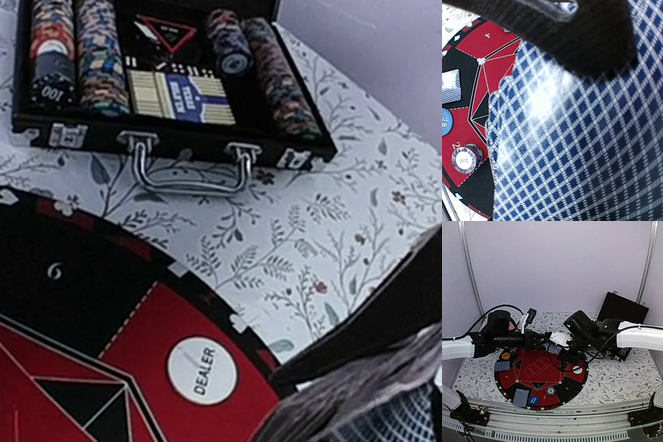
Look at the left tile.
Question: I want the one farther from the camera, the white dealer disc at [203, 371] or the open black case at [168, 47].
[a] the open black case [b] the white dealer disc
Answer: a

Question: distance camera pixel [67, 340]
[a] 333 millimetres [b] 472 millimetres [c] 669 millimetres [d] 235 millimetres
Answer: a

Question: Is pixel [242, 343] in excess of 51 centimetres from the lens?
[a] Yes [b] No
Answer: b

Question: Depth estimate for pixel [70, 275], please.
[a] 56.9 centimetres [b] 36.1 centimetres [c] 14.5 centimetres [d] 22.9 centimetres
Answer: b

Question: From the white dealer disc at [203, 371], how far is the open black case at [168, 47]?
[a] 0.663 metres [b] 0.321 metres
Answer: b

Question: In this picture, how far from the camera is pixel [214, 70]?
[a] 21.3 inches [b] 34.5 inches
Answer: a

